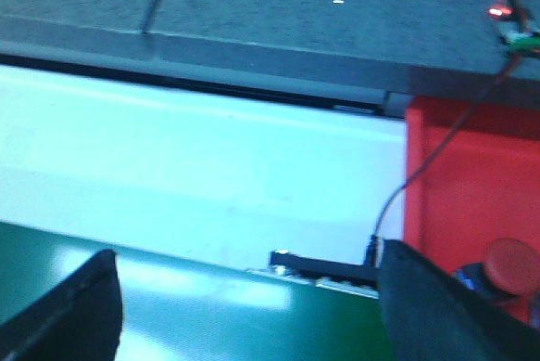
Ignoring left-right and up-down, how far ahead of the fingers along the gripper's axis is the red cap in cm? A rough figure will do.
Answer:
about 17 cm
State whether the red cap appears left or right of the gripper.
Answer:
right
